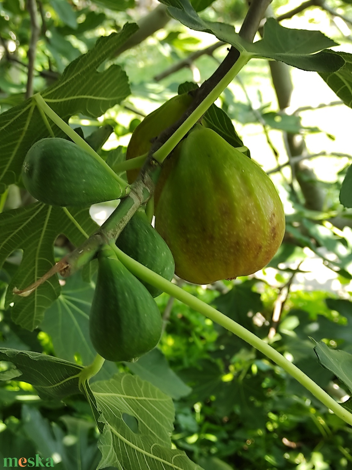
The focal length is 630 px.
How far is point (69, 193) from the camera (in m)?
0.23
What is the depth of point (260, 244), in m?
0.26
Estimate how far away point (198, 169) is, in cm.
26.0
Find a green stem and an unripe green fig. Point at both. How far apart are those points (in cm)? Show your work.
Green stem: pixel (201, 108), depth ≈ 25.4 cm
Unripe green fig: pixel (217, 210), depth ≈ 25.6 cm
Offset across the image ≈ 4.2 cm
Depth offset = 25.6 − 25.4 = 0.2 cm
Total distance = √(offset across the image² + depth offset²) = √(4.2² + 0.2²) = 4.2 cm
